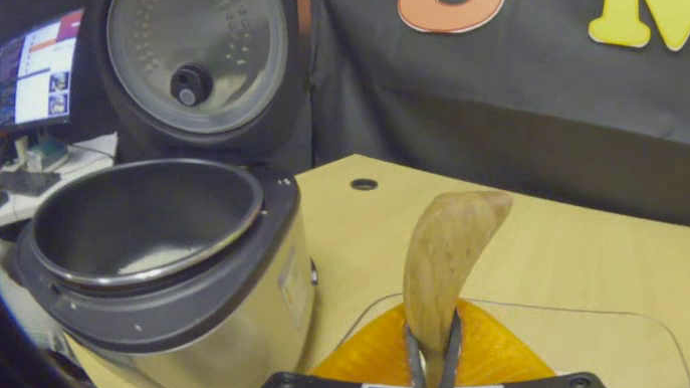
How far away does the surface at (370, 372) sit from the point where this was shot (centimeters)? 8.8
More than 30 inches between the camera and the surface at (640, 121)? No.
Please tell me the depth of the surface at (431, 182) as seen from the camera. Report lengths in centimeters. 63.2
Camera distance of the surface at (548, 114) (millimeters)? 526
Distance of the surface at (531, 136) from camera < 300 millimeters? No.
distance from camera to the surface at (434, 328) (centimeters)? 10.4
